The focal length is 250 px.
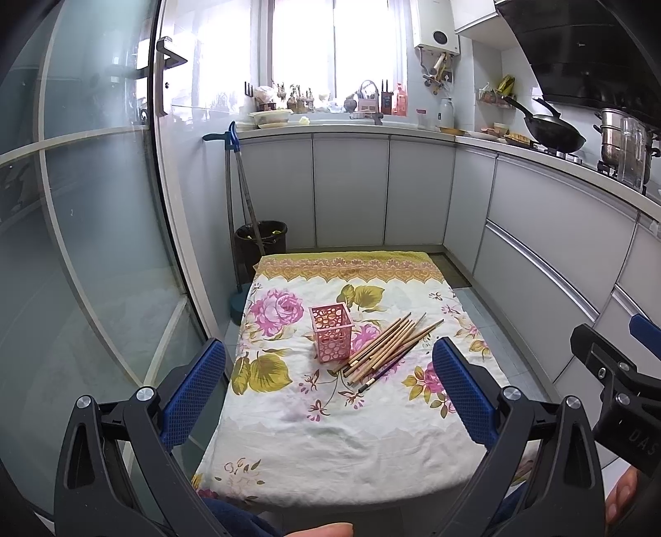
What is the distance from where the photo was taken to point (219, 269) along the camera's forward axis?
969 millimetres

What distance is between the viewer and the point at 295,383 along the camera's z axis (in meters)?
0.460

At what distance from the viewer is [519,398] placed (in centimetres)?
6.0

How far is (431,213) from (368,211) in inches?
15.26

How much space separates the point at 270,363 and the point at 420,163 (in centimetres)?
123.7

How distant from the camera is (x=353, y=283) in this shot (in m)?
0.755

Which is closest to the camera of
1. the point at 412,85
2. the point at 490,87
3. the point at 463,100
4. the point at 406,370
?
the point at 406,370

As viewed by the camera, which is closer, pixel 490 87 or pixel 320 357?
pixel 320 357

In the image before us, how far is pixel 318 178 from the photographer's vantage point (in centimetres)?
126.4

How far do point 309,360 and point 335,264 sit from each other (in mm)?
384

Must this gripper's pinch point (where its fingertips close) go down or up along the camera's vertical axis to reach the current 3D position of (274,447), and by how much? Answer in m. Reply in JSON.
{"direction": "down", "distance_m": 0.254}

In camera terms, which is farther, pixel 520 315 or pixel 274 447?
pixel 520 315

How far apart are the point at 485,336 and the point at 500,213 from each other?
539mm

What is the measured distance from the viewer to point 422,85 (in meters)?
1.420

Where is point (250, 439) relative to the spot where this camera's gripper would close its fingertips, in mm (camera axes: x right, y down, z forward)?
(-134, 248, 213)

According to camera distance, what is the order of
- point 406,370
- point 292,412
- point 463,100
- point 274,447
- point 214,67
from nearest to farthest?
1. point 274,447
2. point 292,412
3. point 406,370
4. point 214,67
5. point 463,100

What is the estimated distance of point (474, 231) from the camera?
1133mm

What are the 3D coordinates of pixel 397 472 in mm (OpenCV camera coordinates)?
(105, 316, 295)

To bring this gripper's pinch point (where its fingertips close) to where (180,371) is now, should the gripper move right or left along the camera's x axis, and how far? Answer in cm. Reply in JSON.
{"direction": "left", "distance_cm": 5.9}

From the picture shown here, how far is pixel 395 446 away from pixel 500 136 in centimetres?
176.5

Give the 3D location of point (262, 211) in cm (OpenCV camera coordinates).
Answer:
(-37.4, -32.1, 133.3)

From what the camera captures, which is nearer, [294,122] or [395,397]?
[395,397]

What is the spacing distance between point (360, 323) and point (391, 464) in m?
0.354

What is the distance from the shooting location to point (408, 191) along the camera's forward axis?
1.322 metres

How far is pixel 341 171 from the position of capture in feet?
4.110

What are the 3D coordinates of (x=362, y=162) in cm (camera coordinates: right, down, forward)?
(16.7, -56.1, 123.2)

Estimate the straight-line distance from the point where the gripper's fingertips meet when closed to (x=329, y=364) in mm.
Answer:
409
